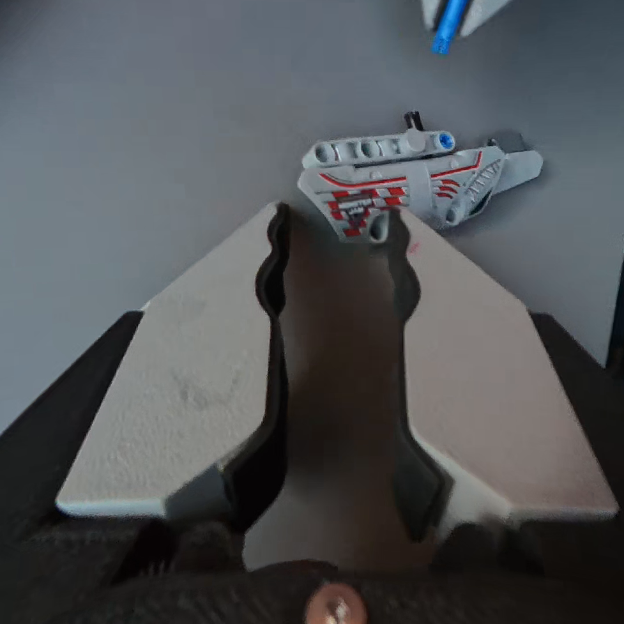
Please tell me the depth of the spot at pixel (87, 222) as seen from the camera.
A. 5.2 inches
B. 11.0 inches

A

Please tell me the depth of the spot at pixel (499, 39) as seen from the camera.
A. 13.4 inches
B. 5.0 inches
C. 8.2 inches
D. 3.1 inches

C

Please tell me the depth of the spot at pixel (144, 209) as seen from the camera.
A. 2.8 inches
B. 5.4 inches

B

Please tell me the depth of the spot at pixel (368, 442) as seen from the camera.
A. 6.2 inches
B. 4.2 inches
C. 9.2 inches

A

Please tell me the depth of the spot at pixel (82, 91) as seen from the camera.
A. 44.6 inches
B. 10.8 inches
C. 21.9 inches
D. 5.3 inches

D

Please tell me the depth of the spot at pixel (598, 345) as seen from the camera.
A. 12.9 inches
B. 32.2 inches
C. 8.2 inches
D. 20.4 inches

C

